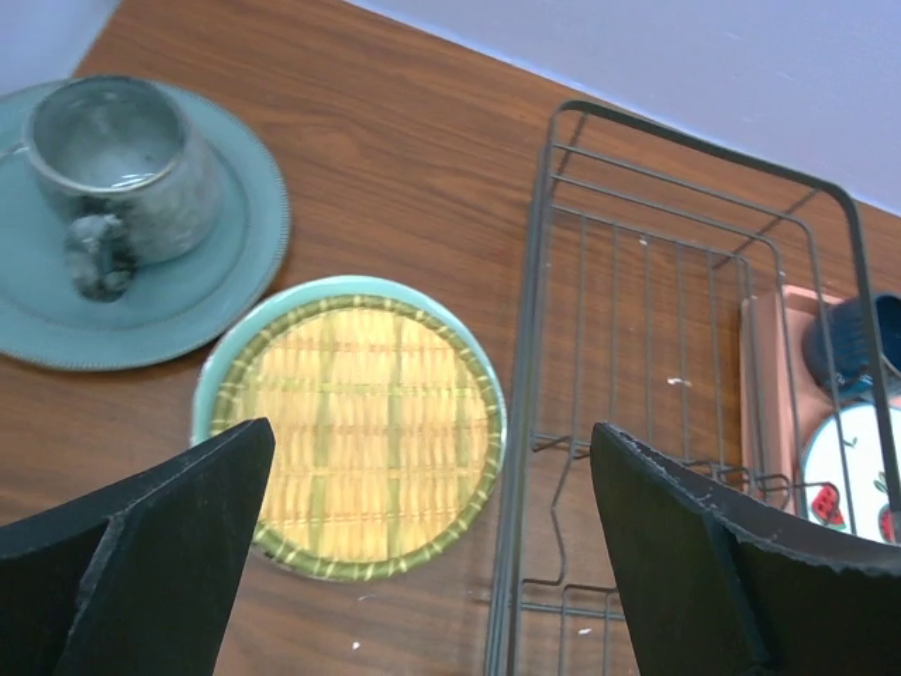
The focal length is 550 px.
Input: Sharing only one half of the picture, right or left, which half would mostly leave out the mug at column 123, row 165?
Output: Right.
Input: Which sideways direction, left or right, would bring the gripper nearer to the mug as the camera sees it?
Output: Left.
